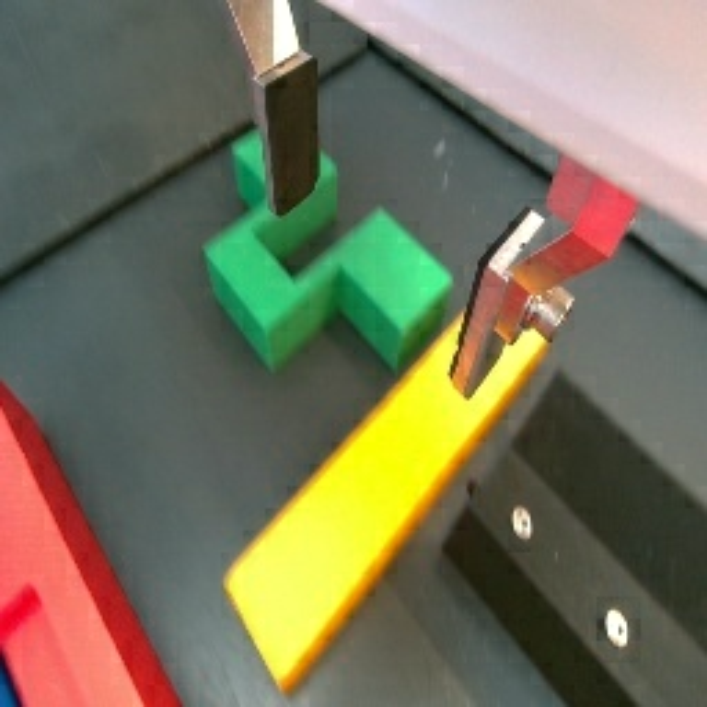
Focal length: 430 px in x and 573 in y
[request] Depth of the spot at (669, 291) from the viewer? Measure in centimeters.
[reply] 30.0 cm
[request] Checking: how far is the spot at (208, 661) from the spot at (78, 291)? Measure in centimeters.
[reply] 19.4 cm
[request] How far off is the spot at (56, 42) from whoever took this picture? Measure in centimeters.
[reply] 27.4 cm
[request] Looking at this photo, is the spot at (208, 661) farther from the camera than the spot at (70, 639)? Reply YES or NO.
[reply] YES
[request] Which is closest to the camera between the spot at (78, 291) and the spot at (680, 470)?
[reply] the spot at (680, 470)
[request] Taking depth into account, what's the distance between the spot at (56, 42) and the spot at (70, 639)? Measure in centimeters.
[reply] 27.3 cm
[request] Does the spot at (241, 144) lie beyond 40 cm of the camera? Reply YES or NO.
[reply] NO
